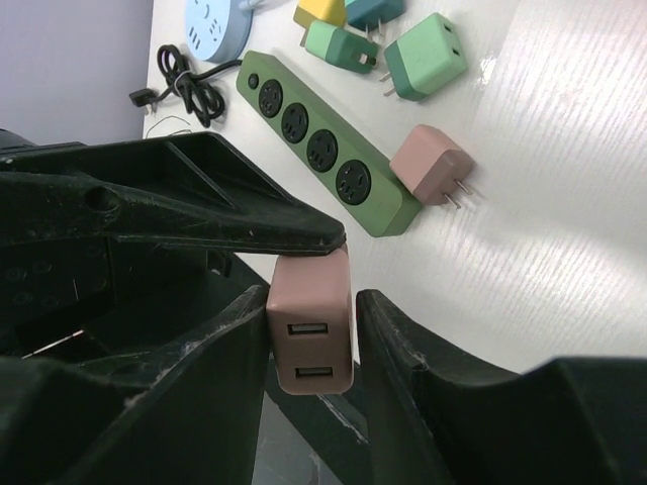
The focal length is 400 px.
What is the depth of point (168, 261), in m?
0.184
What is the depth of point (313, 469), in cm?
44.0
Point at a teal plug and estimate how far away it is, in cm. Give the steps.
Pixel: (426, 58)
Endpoints: (402, 35), (438, 88)
Size in the image = √((438 - 402)² + (88 - 35)²) = 64 px
True size ≈ 4.5 cm
Depth = focal length × true size / size in the image = 400 × 4.5 / 64 = 28.1 cm
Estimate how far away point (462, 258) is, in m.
0.290
